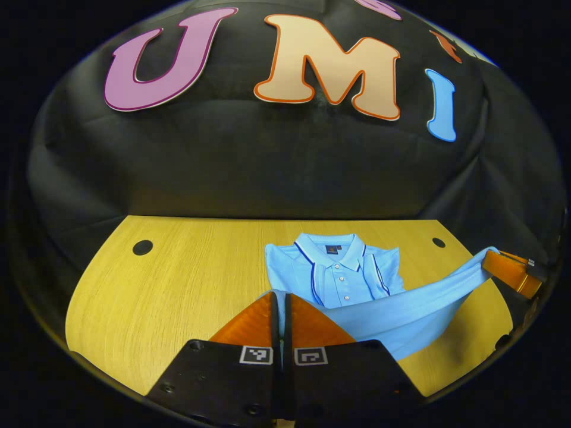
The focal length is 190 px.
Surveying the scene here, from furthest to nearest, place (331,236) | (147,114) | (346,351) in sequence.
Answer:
(331,236), (147,114), (346,351)

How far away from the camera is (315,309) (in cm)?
11.1

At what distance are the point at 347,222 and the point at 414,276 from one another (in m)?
0.245

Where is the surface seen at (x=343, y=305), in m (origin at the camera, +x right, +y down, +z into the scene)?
(0.095, 0.169, 0.268)

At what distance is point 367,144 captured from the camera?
367 mm

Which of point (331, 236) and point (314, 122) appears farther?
point (331, 236)

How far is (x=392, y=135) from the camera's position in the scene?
1.164ft

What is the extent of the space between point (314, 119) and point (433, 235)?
0.530 meters

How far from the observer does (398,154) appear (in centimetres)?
38.7

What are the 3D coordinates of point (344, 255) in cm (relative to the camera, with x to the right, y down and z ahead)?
(12.1, 9.7, 37.1)

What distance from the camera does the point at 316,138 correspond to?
350 mm

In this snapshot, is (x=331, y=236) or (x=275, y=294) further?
(x=331, y=236)

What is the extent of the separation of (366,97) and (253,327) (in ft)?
1.466

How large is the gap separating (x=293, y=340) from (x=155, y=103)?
0.438m

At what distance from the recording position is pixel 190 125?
29.4 cm

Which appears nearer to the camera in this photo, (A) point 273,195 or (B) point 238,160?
(B) point 238,160

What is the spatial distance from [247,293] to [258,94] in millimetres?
395

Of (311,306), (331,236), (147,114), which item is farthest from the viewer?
(331,236)

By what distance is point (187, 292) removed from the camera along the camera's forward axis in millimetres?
262

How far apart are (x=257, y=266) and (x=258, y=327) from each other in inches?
9.99

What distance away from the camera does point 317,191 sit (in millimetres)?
430

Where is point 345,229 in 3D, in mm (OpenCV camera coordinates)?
(156, 44, 471)

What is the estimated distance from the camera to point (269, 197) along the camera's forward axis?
1.401 feet
